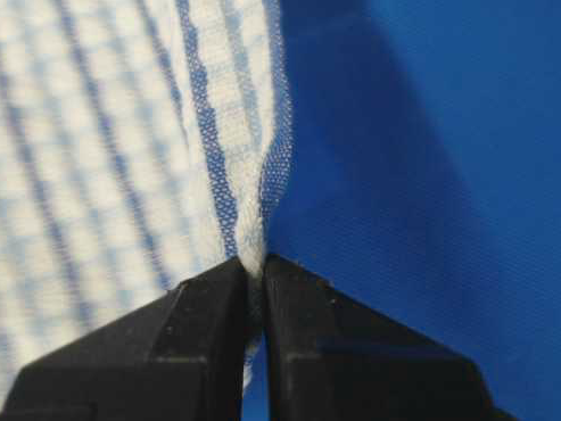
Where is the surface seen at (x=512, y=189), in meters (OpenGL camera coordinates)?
(0.071, 0.006, -0.229)

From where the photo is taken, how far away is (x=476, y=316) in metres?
0.22

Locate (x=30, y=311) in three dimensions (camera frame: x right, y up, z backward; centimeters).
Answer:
(-6.9, -2.8, -20.2)

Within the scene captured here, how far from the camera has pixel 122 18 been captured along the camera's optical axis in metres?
0.22

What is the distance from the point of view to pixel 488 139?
0.23m

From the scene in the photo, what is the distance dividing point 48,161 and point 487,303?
0.14m

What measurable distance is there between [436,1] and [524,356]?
0.384 ft

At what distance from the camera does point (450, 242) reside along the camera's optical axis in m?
0.22

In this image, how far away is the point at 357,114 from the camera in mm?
236

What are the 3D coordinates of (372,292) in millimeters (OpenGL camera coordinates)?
(27, -24, -219)

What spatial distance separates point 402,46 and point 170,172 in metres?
0.09

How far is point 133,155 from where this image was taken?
0.21 meters

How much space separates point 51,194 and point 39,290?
0.03m

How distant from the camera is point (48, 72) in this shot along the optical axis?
8.71 inches

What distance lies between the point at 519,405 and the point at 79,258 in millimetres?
131

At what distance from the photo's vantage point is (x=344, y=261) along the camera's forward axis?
22.2cm

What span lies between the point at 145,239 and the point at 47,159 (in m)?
0.04

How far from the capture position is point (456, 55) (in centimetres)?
24.3
